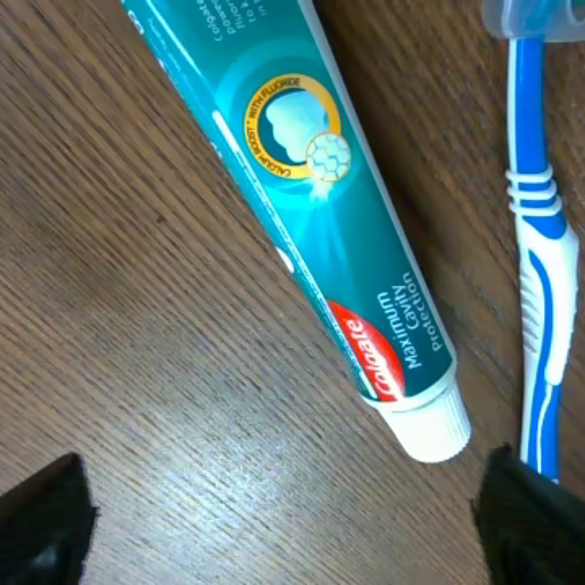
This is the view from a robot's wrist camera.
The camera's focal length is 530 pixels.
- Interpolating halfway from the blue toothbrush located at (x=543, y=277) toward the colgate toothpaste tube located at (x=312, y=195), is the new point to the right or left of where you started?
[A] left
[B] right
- A
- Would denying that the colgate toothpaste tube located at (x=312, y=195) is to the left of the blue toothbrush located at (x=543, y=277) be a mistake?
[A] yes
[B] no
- A
